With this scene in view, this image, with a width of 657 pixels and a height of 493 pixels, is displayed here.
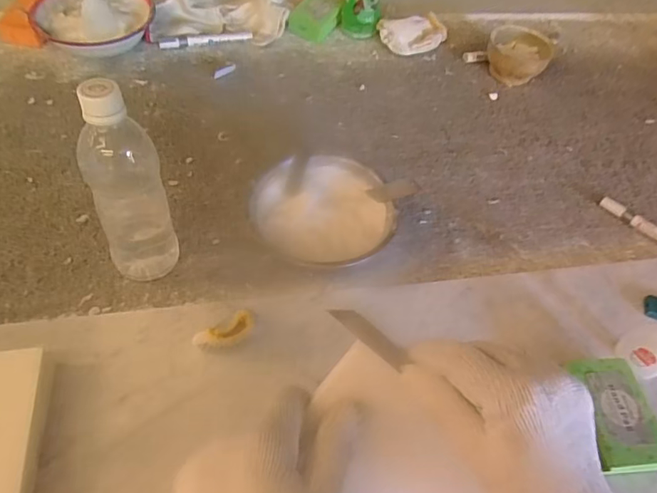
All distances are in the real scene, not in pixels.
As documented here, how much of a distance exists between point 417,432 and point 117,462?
0.247 metres

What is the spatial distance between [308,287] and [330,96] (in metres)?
0.329

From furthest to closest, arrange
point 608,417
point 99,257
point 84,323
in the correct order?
1. point 99,257
2. point 84,323
3. point 608,417

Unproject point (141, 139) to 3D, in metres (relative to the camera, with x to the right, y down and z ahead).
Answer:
(-0.157, -0.090, 0.417)

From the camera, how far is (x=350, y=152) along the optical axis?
0.651m

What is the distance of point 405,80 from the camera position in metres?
0.759

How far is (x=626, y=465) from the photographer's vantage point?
404mm

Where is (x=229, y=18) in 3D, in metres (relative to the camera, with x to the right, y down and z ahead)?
(-0.159, -0.367, 0.802)

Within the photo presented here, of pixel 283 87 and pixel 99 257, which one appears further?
pixel 283 87

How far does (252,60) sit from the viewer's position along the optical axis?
75.5 cm

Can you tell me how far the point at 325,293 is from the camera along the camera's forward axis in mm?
516

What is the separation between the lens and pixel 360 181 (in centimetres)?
56.6

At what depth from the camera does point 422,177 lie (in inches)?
25.20

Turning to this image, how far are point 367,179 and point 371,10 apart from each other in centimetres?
36.4

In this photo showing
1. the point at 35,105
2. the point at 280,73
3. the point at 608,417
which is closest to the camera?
the point at 608,417

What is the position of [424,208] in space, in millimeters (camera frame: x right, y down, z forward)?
(117, -46, 606)

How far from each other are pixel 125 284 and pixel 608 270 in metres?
0.530

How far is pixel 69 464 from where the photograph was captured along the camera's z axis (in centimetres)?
39.0

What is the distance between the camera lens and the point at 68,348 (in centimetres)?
44.4

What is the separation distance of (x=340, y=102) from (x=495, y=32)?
0.954 feet

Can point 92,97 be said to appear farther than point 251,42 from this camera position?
No

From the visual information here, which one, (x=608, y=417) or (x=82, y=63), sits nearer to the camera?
(x=608, y=417)

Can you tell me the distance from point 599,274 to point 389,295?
25.0 cm
